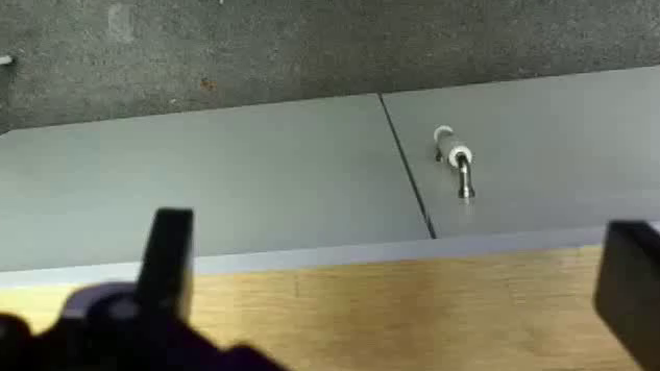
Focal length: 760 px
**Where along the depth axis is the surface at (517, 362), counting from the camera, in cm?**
45.7 centimetres.

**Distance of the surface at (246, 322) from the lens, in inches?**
18.1 inches.

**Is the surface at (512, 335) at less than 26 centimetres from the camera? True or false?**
False.

